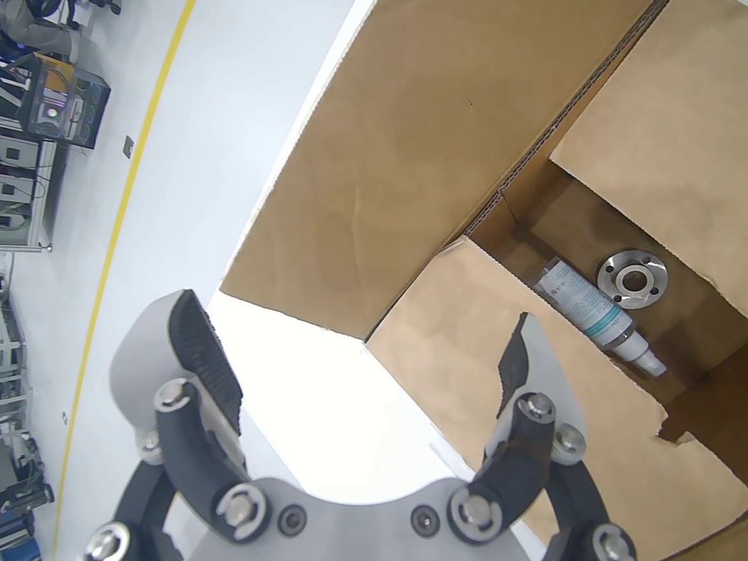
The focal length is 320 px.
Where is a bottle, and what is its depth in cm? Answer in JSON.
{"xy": [595, 316], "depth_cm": 27.8}
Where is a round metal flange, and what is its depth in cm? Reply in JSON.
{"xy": [630, 277], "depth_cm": 29.0}
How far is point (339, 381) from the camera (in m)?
0.47
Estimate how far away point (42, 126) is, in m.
1.91
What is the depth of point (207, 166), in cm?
152.9
